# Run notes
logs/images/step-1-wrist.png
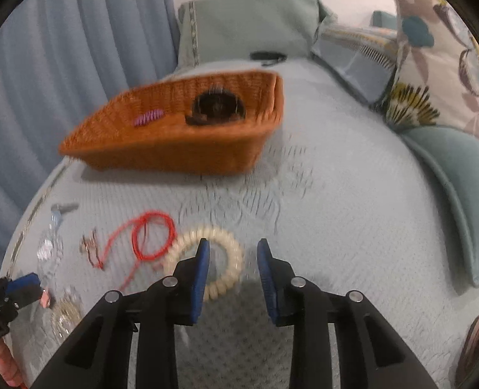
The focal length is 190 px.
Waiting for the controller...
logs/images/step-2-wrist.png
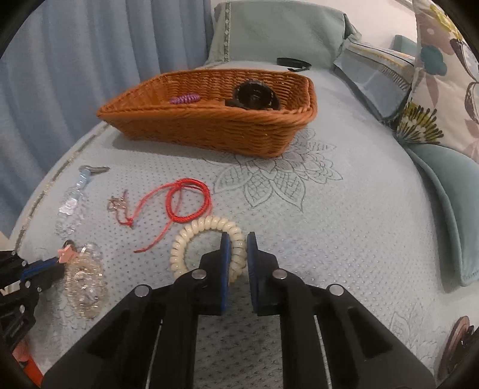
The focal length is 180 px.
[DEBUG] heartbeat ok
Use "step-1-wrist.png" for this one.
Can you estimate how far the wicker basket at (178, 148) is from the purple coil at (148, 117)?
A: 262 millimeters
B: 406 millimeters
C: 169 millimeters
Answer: C
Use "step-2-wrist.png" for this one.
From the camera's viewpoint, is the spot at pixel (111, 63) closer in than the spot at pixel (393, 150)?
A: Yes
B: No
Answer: B
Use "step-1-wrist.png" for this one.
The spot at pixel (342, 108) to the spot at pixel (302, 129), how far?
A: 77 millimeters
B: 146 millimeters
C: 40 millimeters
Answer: B
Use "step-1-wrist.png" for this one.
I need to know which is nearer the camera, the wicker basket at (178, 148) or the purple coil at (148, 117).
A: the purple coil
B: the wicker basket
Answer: B
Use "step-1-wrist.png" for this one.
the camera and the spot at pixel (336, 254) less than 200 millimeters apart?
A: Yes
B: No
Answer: A
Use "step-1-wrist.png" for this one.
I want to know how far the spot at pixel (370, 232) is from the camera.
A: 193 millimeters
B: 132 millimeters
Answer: B
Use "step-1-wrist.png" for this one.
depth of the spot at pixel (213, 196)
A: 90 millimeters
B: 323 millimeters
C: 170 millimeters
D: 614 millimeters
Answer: C
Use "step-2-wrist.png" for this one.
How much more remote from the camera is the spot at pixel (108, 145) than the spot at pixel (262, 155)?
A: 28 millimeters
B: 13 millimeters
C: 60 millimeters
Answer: C
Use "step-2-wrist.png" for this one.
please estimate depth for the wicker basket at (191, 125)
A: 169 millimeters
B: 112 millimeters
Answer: A
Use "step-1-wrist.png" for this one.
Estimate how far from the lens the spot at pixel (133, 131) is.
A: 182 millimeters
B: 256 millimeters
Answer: B
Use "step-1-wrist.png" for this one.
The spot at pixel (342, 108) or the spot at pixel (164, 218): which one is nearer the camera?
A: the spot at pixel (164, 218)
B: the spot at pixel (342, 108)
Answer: A
